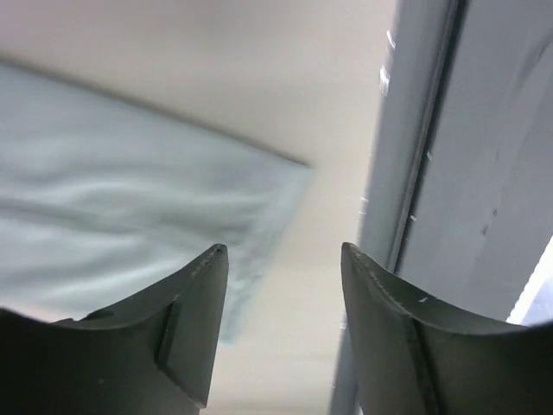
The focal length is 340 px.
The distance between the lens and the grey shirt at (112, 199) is 27.6 cm.
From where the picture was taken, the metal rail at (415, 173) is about 25.9 cm away.
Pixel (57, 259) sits 30.8 cm from the camera.
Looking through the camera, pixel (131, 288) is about 32.4 cm away.
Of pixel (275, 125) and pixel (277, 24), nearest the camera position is pixel (277, 24).
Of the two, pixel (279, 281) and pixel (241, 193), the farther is pixel (279, 281).
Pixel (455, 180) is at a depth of 25.5 cm.
